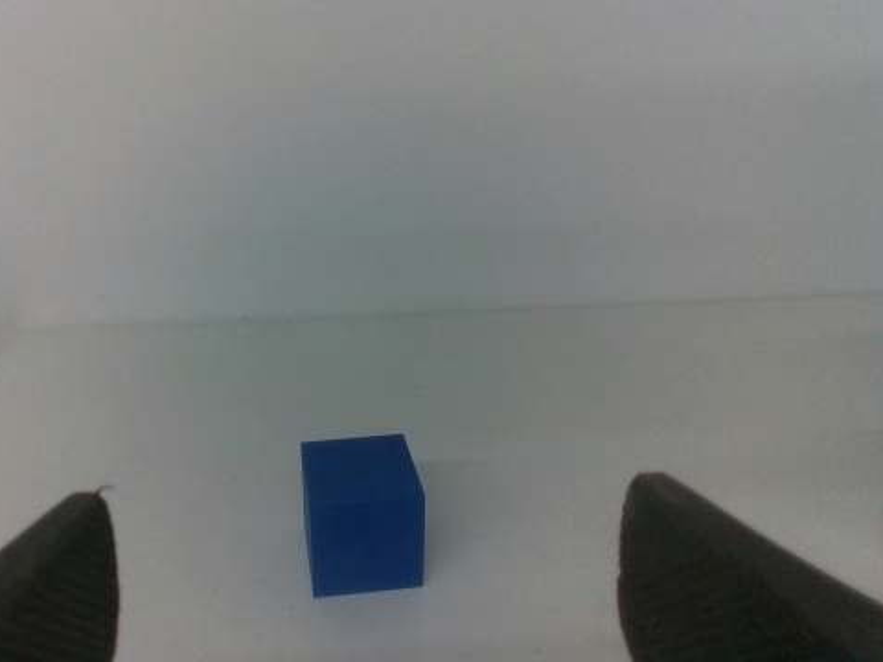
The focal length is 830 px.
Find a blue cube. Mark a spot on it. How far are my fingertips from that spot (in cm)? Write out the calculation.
Where the fingertips would meet: pixel (375, 535), depth ≈ 11.9 cm
Blue cube: pixel (363, 512), depth ≈ 35.4 cm
Ahead = object depth − fingertip depth = 35.4 − 11.9 = 23.5 cm
Right of the fingertips ≈ 0.2 cm
Down from the fingertips ≈ 4.7 cm
Distance = √(ahead² + right² + down²) = √(23.5² + 0.2² + 4.7²) = 24.0 cm
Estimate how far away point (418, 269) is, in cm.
62.9
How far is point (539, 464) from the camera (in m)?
0.461
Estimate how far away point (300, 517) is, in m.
0.426
